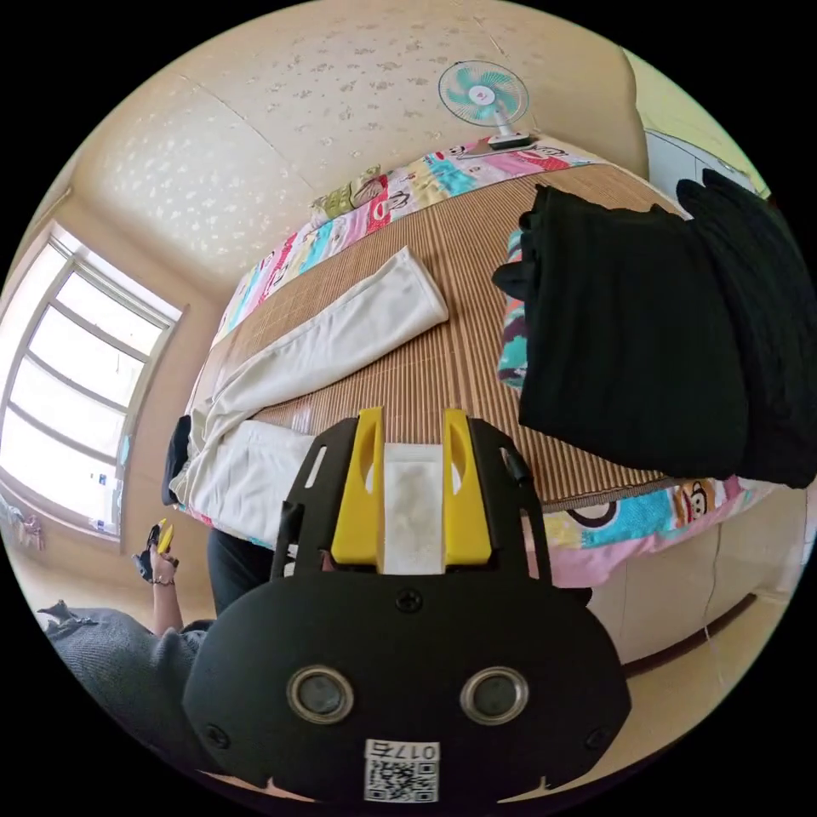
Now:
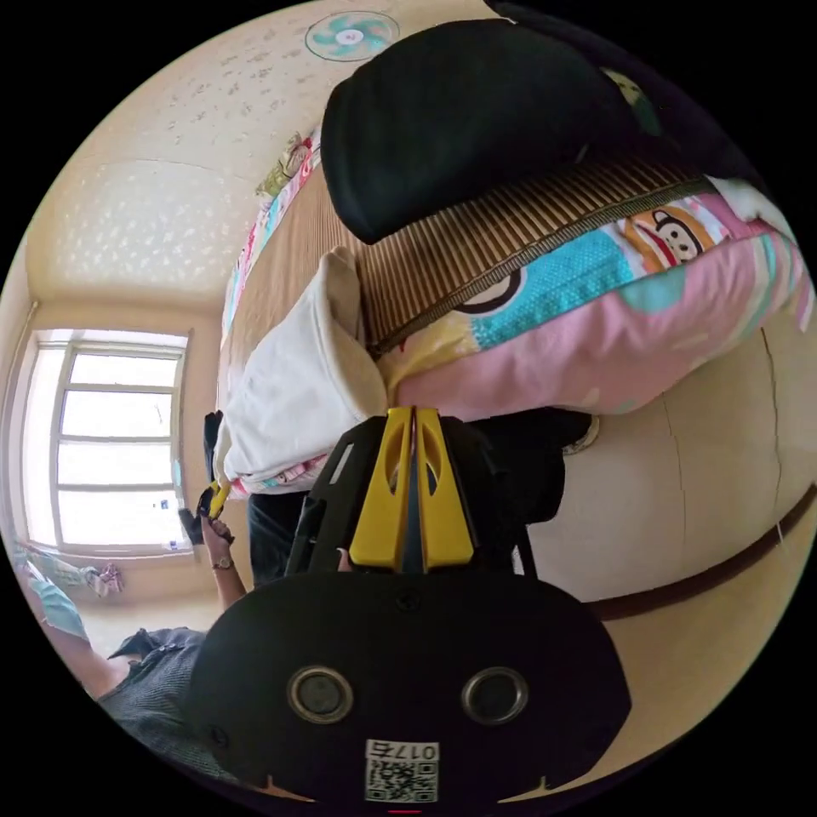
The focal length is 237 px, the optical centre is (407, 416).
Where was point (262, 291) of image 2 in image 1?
[298, 324]
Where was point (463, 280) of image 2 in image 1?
[578, 489]
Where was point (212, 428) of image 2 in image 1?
[182, 433]
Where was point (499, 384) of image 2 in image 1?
[575, 567]
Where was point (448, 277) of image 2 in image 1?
[566, 479]
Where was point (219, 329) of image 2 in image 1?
[216, 321]
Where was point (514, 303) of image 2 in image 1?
[608, 527]
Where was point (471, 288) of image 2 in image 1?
[582, 500]
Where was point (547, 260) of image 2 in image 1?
[634, 502]
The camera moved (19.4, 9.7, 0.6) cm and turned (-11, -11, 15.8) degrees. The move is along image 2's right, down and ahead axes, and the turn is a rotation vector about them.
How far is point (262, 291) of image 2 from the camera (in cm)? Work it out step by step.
In image 1: (298, 324)
Lens distortion: too large to triangulate
Depth by eye: about 63.9 cm
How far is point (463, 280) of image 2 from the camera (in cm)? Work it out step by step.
In image 1: (578, 489)
Lens distortion: too large to triangulate
Depth by eye: about 18.0 cm
